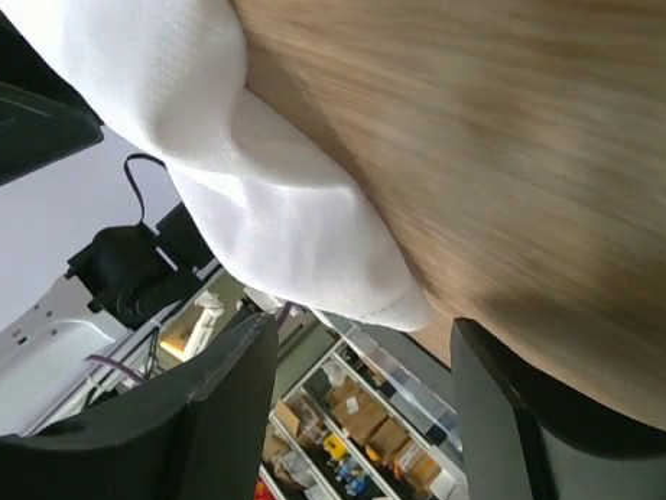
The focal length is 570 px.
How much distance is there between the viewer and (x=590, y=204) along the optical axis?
6.6 centimetres

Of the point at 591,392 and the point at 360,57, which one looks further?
the point at 591,392

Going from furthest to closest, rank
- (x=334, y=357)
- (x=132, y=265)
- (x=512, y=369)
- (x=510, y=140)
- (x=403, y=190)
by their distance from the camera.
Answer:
(x=334, y=357)
(x=132, y=265)
(x=403, y=190)
(x=512, y=369)
(x=510, y=140)

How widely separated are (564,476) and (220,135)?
0.092 metres

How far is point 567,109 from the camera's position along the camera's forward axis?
5.6cm

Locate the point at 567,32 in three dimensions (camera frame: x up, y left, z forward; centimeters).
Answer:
(1.9, -2.0, 4.8)

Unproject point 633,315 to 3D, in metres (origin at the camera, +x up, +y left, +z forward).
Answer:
(-0.010, -0.044, 0.080)

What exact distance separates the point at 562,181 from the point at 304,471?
4.094 m

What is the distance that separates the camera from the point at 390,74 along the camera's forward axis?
0.081 meters

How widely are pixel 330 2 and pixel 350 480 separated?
3.927m

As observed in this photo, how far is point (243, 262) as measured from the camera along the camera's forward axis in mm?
168

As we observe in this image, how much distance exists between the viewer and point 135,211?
0.855m

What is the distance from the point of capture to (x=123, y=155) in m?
0.816

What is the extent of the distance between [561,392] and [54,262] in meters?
0.843

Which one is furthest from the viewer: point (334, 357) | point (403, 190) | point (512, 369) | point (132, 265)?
point (334, 357)

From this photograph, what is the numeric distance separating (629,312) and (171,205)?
85.0cm

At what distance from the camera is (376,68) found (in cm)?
8.4

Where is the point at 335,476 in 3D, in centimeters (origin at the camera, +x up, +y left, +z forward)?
(-150.7, -2.2, 376.2)

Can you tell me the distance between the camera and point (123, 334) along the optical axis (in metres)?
0.535

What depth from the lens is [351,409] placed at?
3991 millimetres

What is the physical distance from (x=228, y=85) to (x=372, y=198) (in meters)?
0.047

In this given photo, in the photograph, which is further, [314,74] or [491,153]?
[314,74]

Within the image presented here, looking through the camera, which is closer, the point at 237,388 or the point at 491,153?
the point at 491,153
